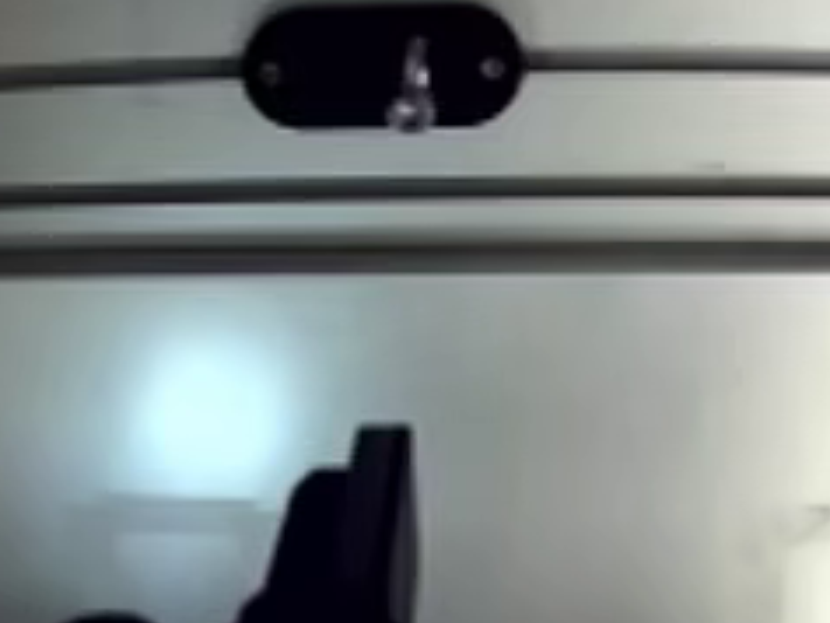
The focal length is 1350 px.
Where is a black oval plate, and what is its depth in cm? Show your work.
Location: (330, 68)
Endpoints: (239, 66), (527, 66)
Size in pixels = 527 - 239 = 288 px
True size: about 10.6 cm
Depth = focal length * true size / size in pixels = 1350 * 10.6 / 288 = 49.7 cm
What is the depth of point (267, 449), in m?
0.552
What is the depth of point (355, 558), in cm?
13.3
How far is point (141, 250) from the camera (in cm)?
53.0
